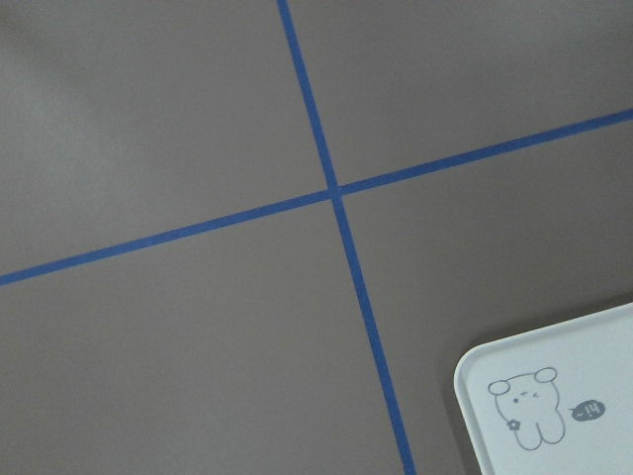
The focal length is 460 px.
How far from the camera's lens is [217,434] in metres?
0.426

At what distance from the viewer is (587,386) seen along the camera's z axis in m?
0.395

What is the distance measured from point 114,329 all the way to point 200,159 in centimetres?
18.5

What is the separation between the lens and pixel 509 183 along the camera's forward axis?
42.2 cm

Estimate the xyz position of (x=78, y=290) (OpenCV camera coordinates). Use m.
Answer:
(-0.236, 0.050, 0.455)

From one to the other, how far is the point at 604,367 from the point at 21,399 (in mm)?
544

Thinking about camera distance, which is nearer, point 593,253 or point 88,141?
point 593,253

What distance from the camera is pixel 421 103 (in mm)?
438

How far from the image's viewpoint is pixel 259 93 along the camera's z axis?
0.457 m

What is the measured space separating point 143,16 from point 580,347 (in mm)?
530

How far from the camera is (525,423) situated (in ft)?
1.304

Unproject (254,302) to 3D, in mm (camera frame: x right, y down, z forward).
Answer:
(-59, 59, 436)

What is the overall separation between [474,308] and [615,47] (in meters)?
0.276

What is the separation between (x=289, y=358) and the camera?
42.7 cm

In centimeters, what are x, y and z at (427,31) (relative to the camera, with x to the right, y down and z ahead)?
(10.7, -20.2, 44.5)

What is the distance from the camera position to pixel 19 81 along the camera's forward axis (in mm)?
487

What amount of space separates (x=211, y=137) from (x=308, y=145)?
9.8 centimetres

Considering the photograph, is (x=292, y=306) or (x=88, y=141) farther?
(x=88, y=141)

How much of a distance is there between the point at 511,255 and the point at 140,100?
39.2 centimetres

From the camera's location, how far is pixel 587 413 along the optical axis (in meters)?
0.393

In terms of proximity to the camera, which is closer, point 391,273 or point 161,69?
point 391,273
